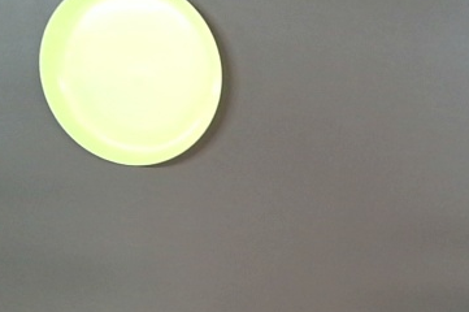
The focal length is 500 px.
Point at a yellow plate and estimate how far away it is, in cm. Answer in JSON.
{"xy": [130, 60], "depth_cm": 51.3}
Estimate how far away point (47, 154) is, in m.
0.54
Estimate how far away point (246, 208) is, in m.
0.56
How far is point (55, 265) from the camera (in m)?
0.58
